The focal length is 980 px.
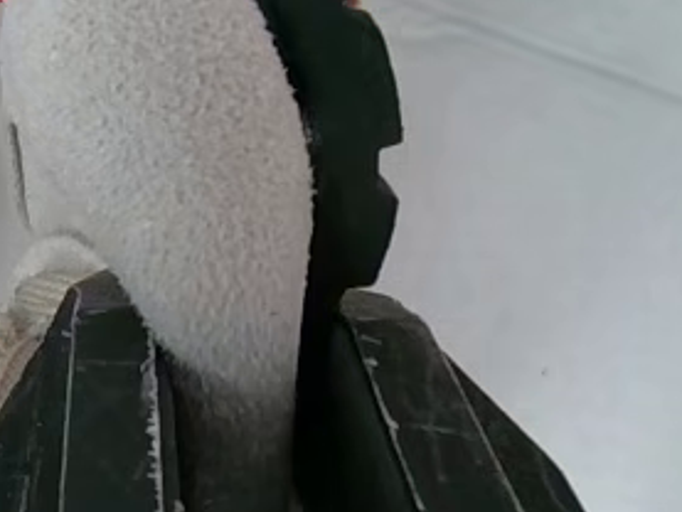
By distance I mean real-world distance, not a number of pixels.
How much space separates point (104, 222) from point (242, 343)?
0.01m

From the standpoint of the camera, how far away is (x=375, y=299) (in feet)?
0.28

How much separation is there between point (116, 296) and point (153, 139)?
15mm

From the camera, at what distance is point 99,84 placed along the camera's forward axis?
7.6 centimetres

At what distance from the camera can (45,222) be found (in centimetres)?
9.2

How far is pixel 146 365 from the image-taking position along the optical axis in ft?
0.23

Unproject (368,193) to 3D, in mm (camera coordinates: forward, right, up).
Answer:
(82, 2, 5)

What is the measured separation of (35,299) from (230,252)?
0.03 metres

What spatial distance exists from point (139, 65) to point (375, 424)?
0.107 feet

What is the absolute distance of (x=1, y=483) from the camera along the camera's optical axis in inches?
2.47

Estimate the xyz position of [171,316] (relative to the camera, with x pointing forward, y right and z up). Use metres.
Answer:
(0.076, -0.013, -0.005)

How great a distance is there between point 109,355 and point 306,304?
1.9 centimetres

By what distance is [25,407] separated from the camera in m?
0.07

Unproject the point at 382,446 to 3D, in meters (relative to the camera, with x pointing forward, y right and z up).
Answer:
(0.070, 0.003, -0.013)

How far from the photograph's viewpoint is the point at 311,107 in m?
0.08

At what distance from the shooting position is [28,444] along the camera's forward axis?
64mm

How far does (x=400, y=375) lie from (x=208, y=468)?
18mm

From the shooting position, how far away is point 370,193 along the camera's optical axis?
82 millimetres
